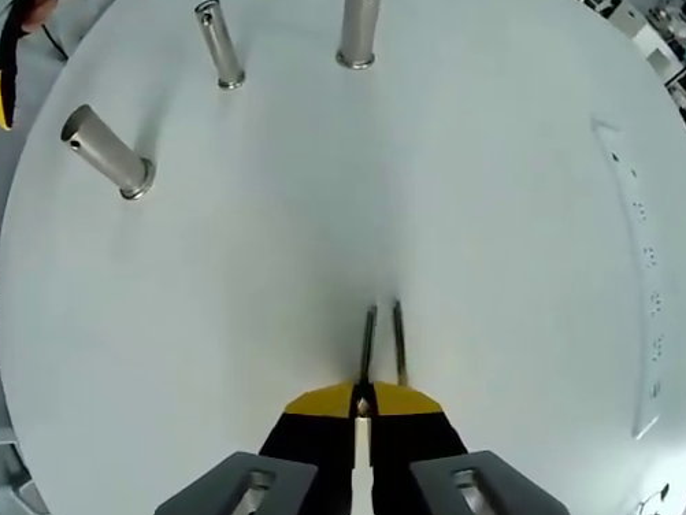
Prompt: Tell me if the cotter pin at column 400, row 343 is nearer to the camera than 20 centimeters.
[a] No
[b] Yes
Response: [b]

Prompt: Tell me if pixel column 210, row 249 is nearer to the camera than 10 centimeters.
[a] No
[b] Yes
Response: [a]

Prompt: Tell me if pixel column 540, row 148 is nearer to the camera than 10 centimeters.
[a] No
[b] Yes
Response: [a]

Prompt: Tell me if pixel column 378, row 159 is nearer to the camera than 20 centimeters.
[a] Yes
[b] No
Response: [a]

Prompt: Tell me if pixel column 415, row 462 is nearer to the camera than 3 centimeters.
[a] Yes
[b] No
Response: [b]

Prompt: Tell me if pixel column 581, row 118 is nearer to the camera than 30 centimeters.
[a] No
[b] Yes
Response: [b]

